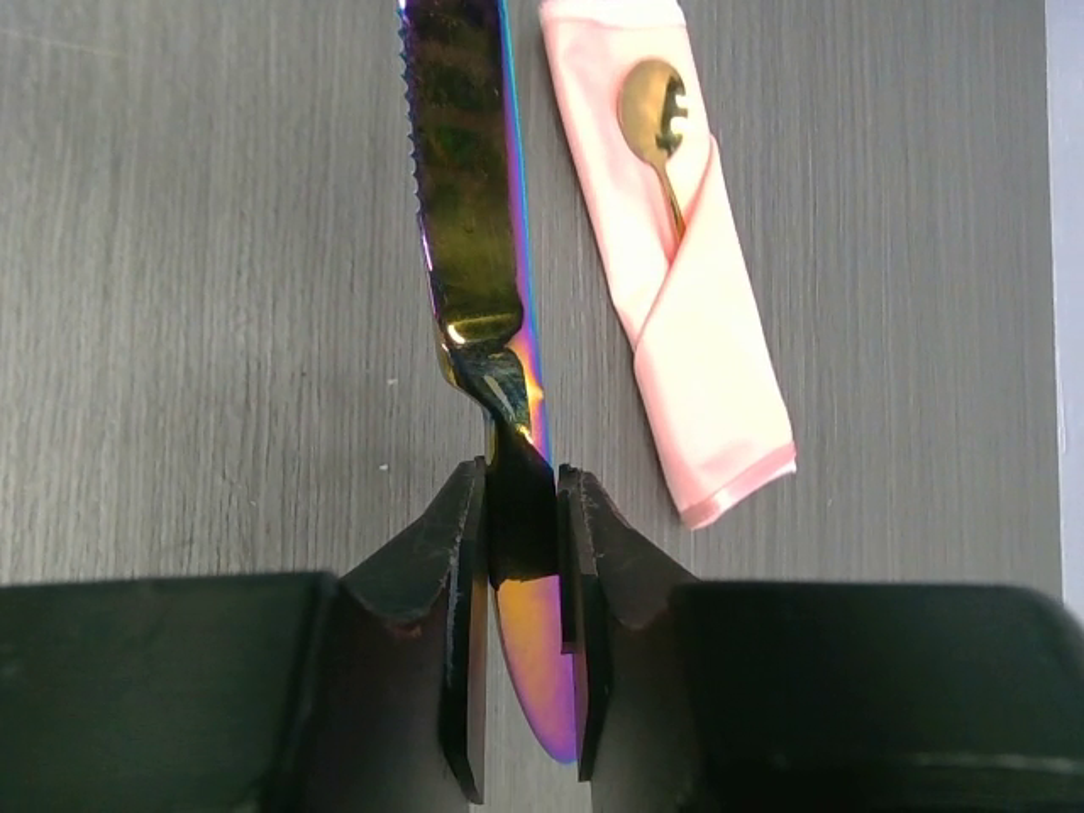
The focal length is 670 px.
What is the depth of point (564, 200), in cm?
31.2
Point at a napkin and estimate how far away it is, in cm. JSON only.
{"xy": [683, 297], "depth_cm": 31.5}
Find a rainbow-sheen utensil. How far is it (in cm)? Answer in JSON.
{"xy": [458, 51], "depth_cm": 10.5}
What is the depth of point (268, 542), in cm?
24.4
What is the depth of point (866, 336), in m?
0.409
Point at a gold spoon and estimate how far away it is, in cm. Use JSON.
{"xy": [652, 114], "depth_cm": 30.9}
